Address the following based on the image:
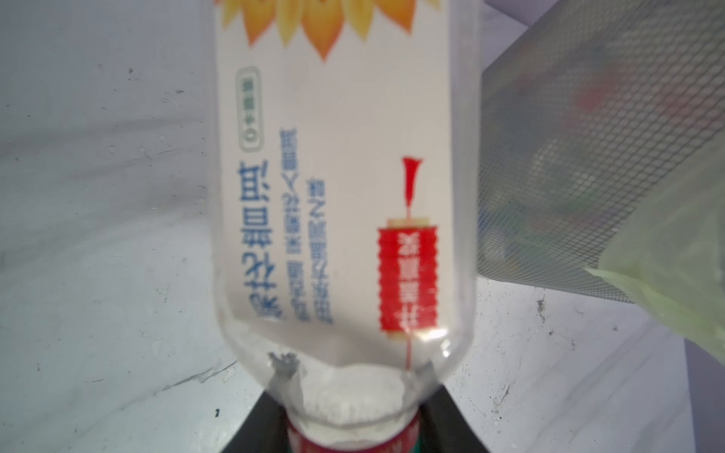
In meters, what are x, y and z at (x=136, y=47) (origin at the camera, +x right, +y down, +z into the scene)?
(-0.178, -0.133, 0.205)

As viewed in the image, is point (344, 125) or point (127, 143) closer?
point (344, 125)

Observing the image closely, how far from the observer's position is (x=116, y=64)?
0.654 ft

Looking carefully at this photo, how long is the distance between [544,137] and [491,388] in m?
0.261

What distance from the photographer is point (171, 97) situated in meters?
0.210

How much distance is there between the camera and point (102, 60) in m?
0.197

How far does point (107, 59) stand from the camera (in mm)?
198

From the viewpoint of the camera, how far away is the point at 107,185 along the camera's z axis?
0.621 ft

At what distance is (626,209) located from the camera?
0.391 feet

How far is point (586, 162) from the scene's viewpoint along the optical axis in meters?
0.132

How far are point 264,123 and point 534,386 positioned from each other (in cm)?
40.2

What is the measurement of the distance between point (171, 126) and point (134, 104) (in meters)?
0.029

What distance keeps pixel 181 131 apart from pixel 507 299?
0.376 meters

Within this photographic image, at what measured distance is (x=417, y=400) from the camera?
2.49 inches

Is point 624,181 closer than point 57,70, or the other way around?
point 624,181

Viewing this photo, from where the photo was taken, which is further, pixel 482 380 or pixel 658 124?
pixel 482 380

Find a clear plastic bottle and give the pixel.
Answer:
[337, 196]

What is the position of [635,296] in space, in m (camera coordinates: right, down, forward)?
(0.138, 0.034, 0.126)
